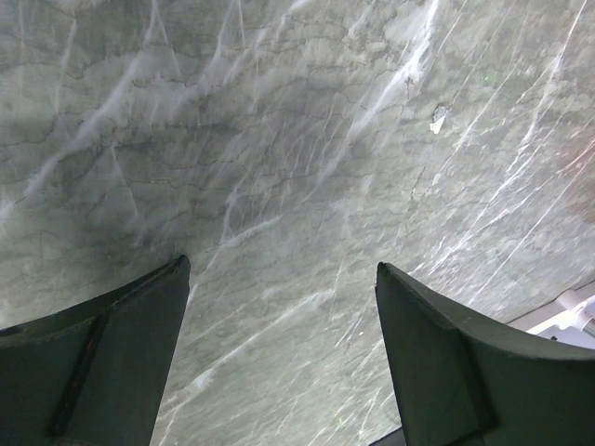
Guess how far point <100, 132> is from the lens.
Approx. 4.3 inches

Looking at this photo, what's the depth of point <133, 166>?
Approx. 4.7 inches

Kindly provide the distance between point <316, 417> and point <100, 132>.
Approx. 11.9 inches

Let me know the depth of point <508, 297>.
Approx. 16.1 inches

